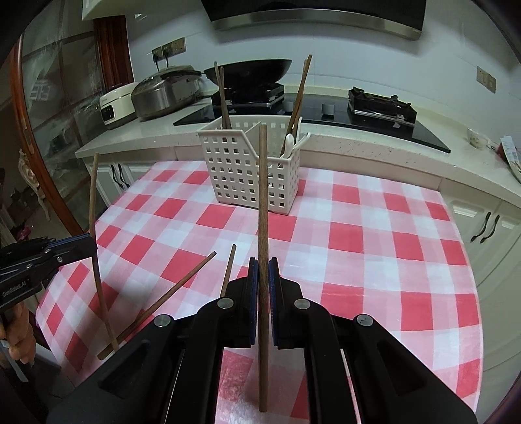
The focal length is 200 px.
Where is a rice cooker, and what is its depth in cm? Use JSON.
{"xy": [116, 105], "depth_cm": 73.5}
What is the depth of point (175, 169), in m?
0.51
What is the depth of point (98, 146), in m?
0.61
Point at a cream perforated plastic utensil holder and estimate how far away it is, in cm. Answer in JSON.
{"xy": [230, 150], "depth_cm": 28.8}
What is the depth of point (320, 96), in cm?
70.0
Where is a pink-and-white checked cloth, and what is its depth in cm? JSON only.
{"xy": [377, 248], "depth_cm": 26.9}
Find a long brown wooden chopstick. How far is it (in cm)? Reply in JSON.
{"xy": [145, 315], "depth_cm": 21.4}
